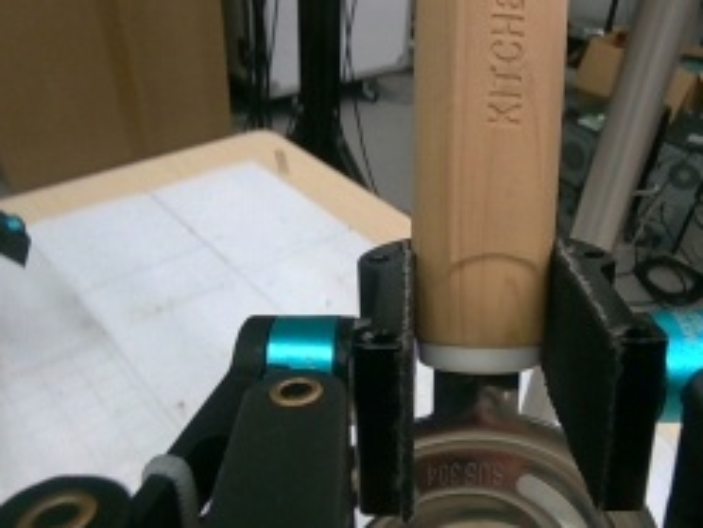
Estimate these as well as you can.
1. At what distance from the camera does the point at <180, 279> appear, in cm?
58.1 centimetres
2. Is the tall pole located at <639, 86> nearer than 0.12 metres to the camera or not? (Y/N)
N
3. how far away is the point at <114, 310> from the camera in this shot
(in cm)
54.3 centimetres
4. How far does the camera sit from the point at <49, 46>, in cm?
180.5 centimetres
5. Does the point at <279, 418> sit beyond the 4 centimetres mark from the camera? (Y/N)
Y
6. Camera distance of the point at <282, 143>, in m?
0.852 metres
